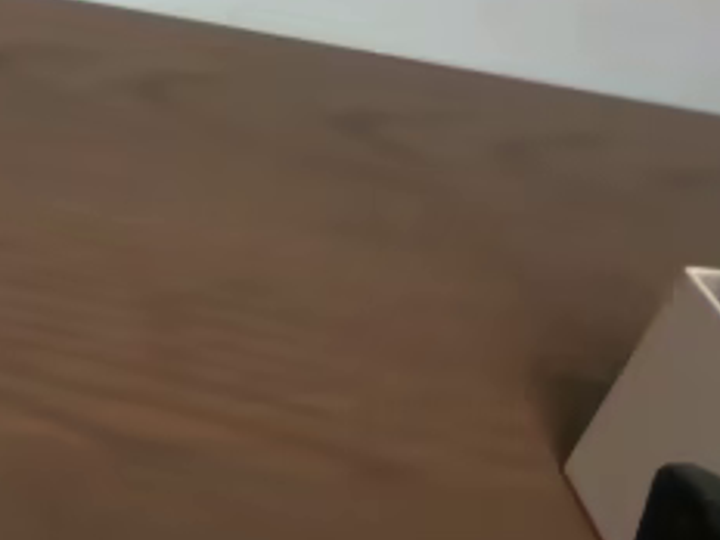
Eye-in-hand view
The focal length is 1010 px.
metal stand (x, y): Not in this picture
box wall pixel: (687, 429)
